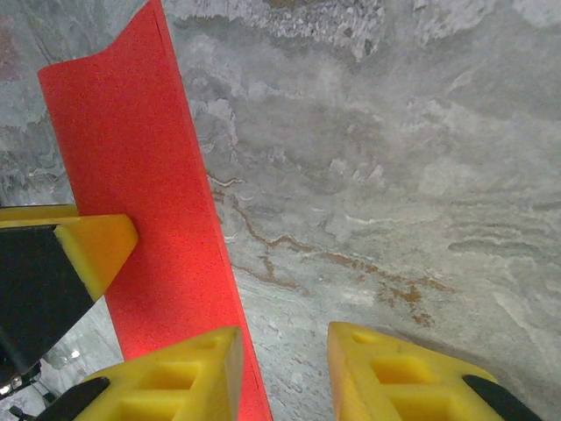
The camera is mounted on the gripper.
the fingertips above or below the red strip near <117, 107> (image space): Below
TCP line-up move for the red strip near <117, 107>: Left 7.9 centimetres; up 4.7 centimetres
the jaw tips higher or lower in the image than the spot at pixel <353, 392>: Higher
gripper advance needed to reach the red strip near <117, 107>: 9.9 centimetres
